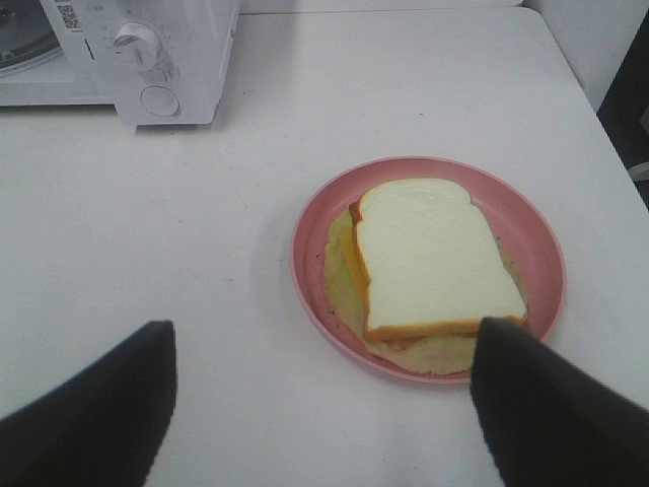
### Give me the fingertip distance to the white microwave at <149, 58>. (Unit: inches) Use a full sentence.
Right now, the white microwave at <149, 58> is 16 inches from the gripper tips.

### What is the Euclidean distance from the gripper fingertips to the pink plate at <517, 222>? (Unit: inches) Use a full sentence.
The straight-line distance between the gripper tips and the pink plate at <517, 222> is 14 inches.

